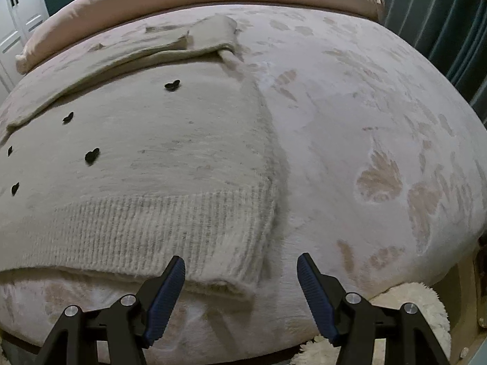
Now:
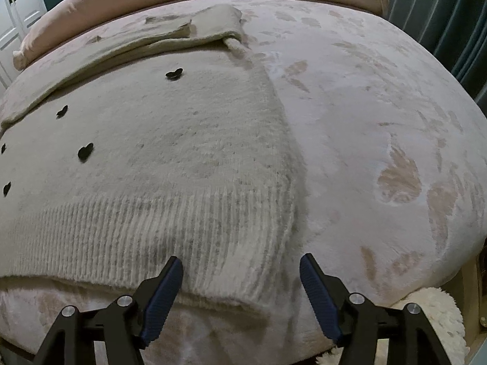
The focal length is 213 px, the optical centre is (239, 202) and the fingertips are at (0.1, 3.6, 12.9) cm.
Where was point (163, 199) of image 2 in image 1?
[161, 198]
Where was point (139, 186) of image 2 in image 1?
[141, 187]
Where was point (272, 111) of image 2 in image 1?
[259, 121]
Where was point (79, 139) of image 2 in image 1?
[85, 144]
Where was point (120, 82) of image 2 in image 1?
[122, 92]
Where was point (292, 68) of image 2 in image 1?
[282, 78]
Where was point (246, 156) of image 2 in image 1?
[234, 161]
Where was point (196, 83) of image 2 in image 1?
[192, 94]
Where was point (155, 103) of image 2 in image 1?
[155, 113]
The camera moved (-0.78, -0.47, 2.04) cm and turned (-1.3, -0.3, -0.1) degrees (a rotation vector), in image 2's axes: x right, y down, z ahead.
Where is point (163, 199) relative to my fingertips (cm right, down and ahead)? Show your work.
Match in image 1: (161, 198)
Lens distortion: small
With the camera's turn undone = (161, 198) rotated by (1.3, 0.3, 0.1) degrees = (162, 193)
Shift in y = 193 - 199 = -6 px, too small to triangulate
Depth by eye ≈ 13.4 cm
Right of the camera ≈ -5.0 cm
Down from the camera ≈ -0.2 cm
Offset = (right, down, depth) - fingertips = (-5.0, -0.2, 13.4) - (0.1, 3.6, 12.9) = (-5.1, -3.8, 0.5) cm
Between the fingers? no
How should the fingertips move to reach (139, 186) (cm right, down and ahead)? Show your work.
Match in image 1: (141, 187)
Lens distortion: small
With the camera's turn undone = (141, 187) rotated by (1.3, 0.3, 0.1) degrees = (142, 182)
Shift in y = 182 - 186 = -4 px, too small to triangulate
Depth by eye ≈ 13.9 cm
Right of the camera ≈ -7.1 cm
Down from the camera ≈ -1.1 cm
Offset = (right, down, depth) - fingertips = (-7.1, -1.1, 13.9) - (0.1, 3.6, 12.9) = (-7.2, -4.7, 1.0) cm
Between the fingers? no
